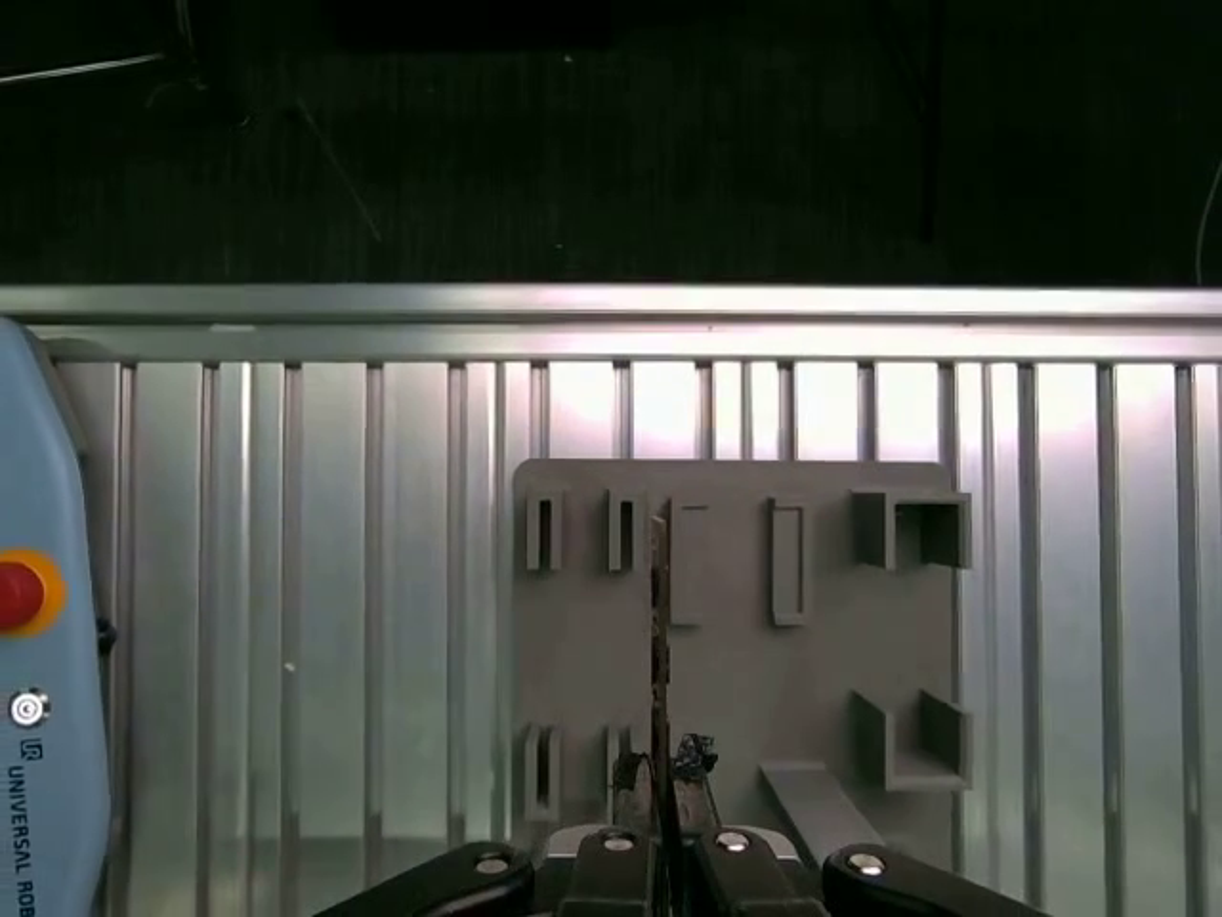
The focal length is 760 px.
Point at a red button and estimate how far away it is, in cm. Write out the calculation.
Position in the image: (23, 593)
Edges: (22, 564), (22, 625)
Size in the image = 625 − 564 = 61 px
Physical size ≈ 2.5 cm
Depth = focal length × physical size ÷ size in the image = 760 × 2.5 ÷ 61 = 31.1 cm
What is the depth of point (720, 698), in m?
0.353
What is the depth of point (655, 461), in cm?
35.6
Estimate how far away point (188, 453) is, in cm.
35.7
